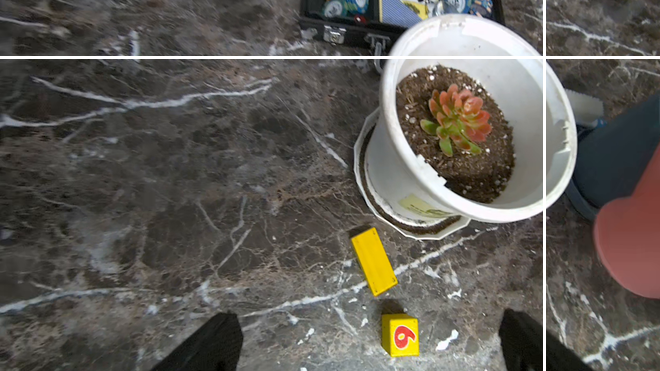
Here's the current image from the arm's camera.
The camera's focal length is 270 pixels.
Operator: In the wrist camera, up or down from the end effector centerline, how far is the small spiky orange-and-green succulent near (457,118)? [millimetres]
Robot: 17mm up
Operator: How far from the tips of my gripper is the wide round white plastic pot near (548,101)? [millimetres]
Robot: approximately 238mm
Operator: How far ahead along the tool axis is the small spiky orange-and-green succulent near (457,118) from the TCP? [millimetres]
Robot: approximately 170mm
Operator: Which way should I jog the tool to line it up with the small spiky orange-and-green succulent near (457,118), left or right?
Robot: right
